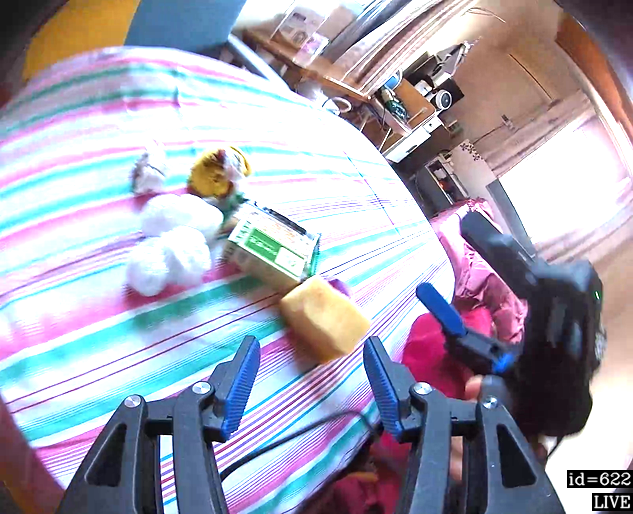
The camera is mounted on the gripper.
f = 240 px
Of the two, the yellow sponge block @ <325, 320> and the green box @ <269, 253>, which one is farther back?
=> the green box
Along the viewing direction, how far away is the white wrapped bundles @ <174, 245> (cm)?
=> roughly 15.3 centimetres
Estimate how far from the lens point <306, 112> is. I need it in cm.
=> roughly 45.4 centimetres
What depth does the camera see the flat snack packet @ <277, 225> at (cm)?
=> roughly 23.8 centimetres
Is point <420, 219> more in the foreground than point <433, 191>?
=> yes
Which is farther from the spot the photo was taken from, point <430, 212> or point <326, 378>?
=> point <430, 212>
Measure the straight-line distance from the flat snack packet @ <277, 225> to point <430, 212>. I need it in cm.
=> roughly 242.6 centimetres
